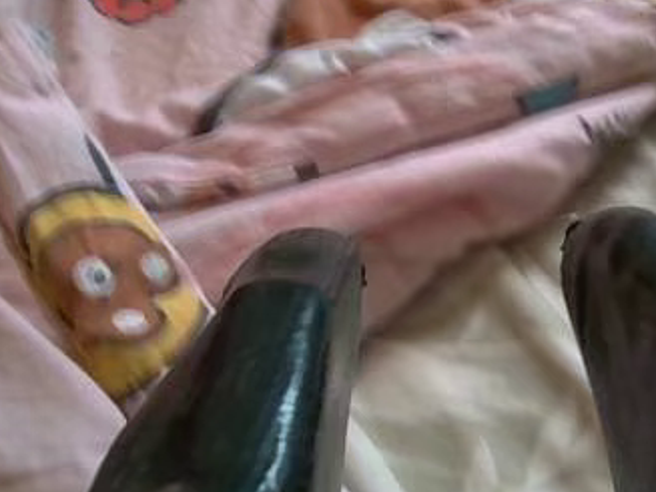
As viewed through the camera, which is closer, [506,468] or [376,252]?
[506,468]

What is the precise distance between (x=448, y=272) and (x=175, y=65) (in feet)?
0.734

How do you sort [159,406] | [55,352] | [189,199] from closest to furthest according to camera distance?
[159,406] < [55,352] < [189,199]

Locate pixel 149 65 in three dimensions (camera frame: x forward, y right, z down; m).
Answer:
(0.487, -0.103, -0.105)

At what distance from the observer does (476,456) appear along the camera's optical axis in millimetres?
298

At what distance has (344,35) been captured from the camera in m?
0.486

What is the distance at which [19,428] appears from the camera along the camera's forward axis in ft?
0.813

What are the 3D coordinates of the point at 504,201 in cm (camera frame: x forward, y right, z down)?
(35.3, 7.9, -2.0)

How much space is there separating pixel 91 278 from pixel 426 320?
138 mm

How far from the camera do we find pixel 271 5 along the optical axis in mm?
518

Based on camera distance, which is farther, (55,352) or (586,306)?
(55,352)

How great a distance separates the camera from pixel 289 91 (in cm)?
39.8

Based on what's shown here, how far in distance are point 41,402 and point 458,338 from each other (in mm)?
162

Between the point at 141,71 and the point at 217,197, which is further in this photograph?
the point at 141,71

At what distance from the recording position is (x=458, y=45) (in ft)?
1.314

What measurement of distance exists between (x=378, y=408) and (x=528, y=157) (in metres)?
0.133

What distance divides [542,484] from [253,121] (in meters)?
0.212

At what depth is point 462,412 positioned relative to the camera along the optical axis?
312 mm

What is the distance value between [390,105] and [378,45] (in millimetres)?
49

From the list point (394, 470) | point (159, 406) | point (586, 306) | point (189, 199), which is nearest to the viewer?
point (159, 406)

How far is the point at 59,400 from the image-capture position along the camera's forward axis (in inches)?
9.97

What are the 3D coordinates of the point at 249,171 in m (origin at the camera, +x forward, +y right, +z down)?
(0.368, -0.035, -0.033)

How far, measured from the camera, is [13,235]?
11.09 inches
